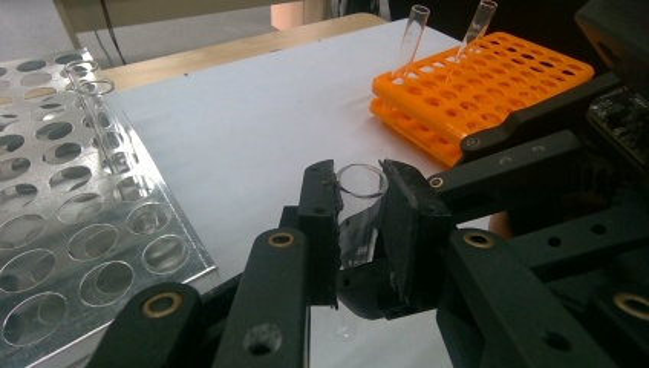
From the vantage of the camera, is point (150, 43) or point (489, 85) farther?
point (150, 43)

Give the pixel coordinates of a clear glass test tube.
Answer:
(360, 201)

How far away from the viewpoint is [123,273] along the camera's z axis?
0.14 m

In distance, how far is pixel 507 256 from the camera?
67mm

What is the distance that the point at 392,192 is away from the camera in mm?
94

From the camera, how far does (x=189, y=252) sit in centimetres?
14.5

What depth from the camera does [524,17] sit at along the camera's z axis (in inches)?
37.91

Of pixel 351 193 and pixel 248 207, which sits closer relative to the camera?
pixel 351 193

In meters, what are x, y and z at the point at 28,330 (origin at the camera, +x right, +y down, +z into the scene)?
(-0.105, 0.052, 0.117)

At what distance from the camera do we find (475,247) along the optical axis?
70mm

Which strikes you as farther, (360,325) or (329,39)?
(329,39)

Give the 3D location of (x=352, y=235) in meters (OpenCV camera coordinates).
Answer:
(0.009, 0.016, 0.101)

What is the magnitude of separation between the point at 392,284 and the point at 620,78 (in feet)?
0.33

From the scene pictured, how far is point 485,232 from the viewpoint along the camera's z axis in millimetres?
75

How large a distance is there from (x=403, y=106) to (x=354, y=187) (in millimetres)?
218

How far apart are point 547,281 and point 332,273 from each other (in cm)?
5.6

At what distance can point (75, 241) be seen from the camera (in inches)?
5.62

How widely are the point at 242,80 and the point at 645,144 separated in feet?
1.21
